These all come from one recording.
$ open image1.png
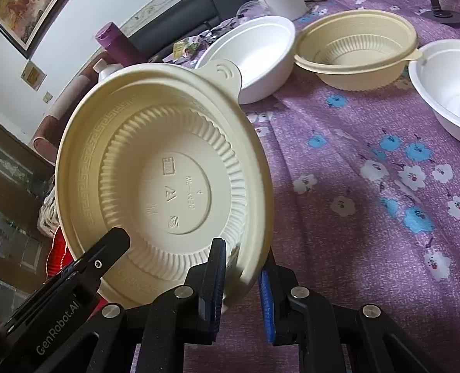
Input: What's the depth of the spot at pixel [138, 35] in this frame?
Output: ~136.0 cm
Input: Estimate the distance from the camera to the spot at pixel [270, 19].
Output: ~25.7 cm
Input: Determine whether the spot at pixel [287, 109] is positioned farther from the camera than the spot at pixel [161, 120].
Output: yes
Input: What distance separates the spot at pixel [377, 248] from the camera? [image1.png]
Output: ~13.5 cm
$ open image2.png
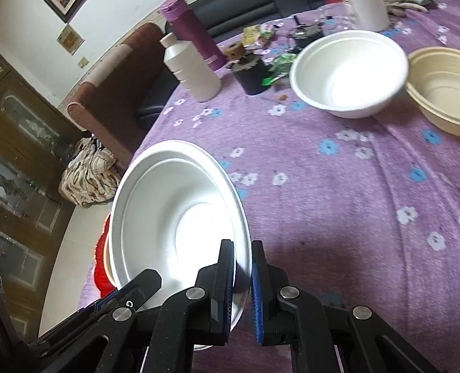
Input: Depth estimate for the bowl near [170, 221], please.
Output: ~18.5 cm
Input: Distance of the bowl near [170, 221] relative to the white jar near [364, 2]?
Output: ~46.9 cm
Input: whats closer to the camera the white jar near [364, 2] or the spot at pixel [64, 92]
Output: the white jar near [364, 2]
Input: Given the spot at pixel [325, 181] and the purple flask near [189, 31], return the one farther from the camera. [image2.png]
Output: the purple flask near [189, 31]
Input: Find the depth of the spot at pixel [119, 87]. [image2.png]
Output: ~129.2 cm
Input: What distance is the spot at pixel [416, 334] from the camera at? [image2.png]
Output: ~11.8 cm
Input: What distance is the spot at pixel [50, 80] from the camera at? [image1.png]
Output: ~175.7 cm
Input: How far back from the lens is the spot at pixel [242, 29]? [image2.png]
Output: ~124.0 cm
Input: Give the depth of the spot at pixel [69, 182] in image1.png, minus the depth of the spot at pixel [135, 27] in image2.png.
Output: -147.2 cm
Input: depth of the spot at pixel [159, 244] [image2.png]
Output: ~18.5 cm
